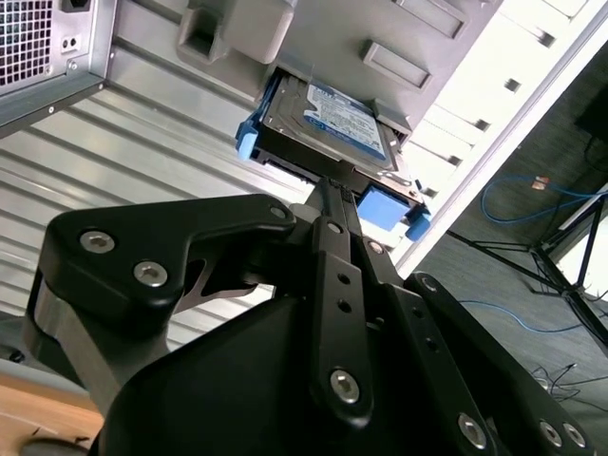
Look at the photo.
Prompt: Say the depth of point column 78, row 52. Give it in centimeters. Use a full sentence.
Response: Point column 78, row 52 has a depth from the camera of 29.9 centimeters.

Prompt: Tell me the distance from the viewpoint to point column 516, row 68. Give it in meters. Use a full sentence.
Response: The distance from the camera to point column 516, row 68 is 0.315 meters.

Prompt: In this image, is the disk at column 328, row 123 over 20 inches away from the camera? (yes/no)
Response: no

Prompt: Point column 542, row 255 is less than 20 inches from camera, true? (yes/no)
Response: no

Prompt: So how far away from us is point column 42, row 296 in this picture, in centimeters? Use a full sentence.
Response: Point column 42, row 296 appears at a camera distance of 7.7 centimeters.

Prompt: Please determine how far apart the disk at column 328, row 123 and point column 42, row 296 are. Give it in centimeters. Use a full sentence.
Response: The distance from the disk at column 328, row 123 to point column 42, row 296 is 19.1 centimeters.

